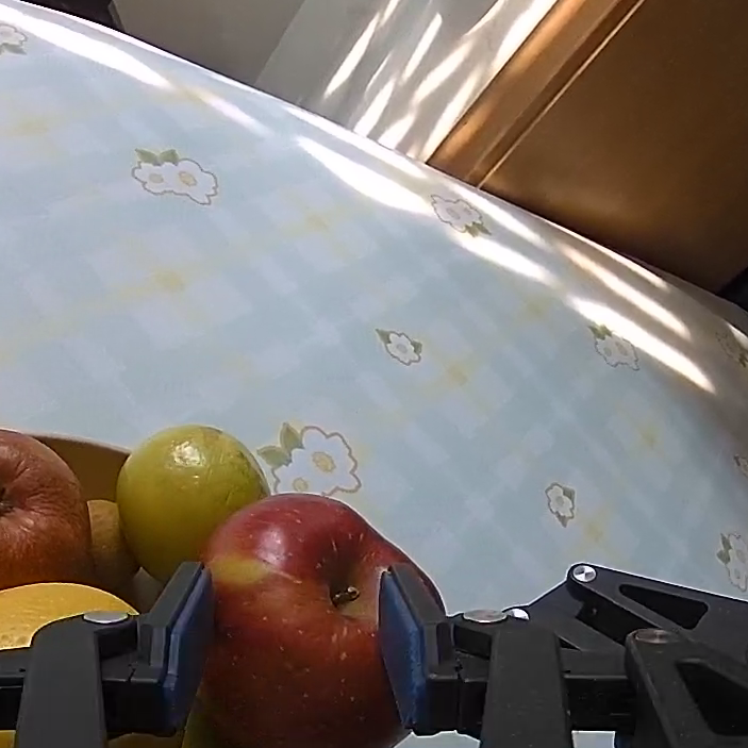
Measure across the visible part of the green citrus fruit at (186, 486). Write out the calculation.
Physical span ≈ 4.4 cm
Edge pixels: (127, 544), (236, 438)
Span in the image = √((236 − 127)² + (544 − 438)²) = 152 px
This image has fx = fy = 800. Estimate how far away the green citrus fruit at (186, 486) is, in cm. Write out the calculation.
Distance from the camera = focal length × physical span / span in the image = 800 × 4.4 / 152 = 23.2 cm
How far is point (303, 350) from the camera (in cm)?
35.7
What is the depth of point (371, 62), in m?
0.80
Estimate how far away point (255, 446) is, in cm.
31.4
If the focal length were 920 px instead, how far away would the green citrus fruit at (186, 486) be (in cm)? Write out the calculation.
Distance from the camera = focal length × physical span / span in the image = 920 × 4.4 / 152 = 26.6 cm
